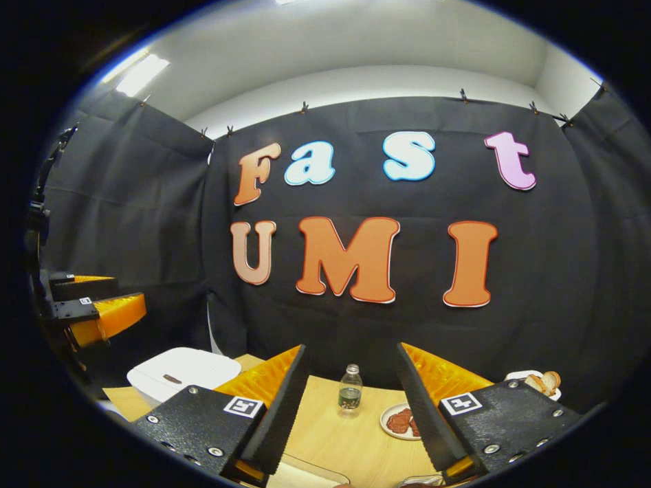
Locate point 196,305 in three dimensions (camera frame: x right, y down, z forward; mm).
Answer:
(-606, 311, 849)

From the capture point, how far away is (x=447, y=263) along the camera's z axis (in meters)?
0.58

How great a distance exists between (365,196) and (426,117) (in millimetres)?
458

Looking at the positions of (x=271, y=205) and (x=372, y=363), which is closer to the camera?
(x=372, y=363)

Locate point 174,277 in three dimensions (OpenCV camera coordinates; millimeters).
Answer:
(-700, 164, 825)

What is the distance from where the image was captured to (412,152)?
2.169ft

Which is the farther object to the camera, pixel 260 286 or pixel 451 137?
pixel 260 286

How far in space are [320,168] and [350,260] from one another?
41.3cm

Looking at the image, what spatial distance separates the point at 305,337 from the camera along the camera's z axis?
76.8cm

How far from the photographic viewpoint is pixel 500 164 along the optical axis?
20.52 inches

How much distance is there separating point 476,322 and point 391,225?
45.2 cm

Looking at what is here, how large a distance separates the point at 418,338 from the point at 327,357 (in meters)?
0.35

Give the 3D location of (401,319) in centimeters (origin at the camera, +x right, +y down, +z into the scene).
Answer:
(23.5, 27.4, 62.7)

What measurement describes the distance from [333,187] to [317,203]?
0.293 feet

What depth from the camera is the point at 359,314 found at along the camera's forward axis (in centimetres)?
68.7

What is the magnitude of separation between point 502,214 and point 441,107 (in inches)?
21.36

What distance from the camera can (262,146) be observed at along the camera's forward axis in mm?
952

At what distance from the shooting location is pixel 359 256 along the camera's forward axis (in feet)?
2.31

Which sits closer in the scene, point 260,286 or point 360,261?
point 360,261

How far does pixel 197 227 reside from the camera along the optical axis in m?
0.97

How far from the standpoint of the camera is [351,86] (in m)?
0.92
